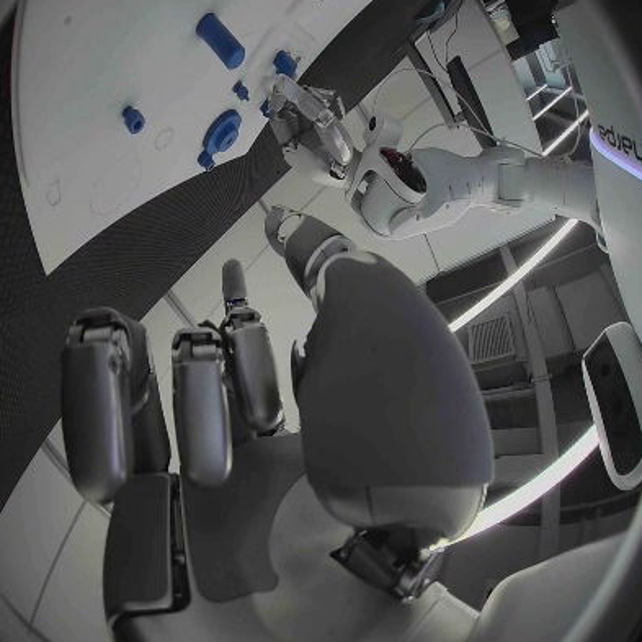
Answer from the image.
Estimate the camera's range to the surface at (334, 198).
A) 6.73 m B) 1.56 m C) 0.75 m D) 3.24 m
B)
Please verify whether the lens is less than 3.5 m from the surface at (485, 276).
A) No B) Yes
B)
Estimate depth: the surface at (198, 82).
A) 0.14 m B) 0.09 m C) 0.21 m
A)
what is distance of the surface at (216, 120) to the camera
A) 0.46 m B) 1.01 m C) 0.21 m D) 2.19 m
C)
